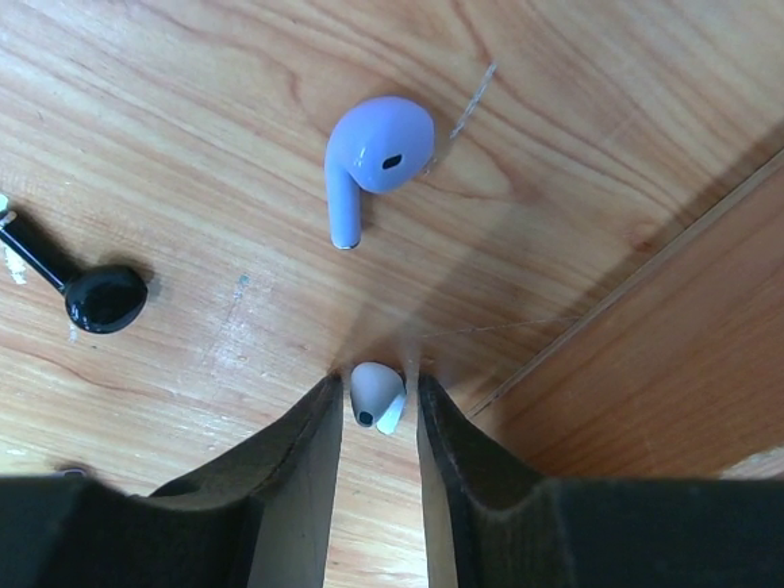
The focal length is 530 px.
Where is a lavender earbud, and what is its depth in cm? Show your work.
Pixel: (383, 141)
Opposite edges: (331, 136), (393, 189)
Size in pixels = √((393 − 331)² + (189 − 136)²) = 82 px
Real size ≈ 1.3 cm
Distance from the camera = focal length × real size / size in pixels = 530 × 1.3 / 82 = 8.4 cm
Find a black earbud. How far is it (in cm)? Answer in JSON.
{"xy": [106, 296], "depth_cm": 11.5}
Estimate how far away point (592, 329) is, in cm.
12.2
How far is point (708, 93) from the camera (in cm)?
8.7
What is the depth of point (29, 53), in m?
0.085
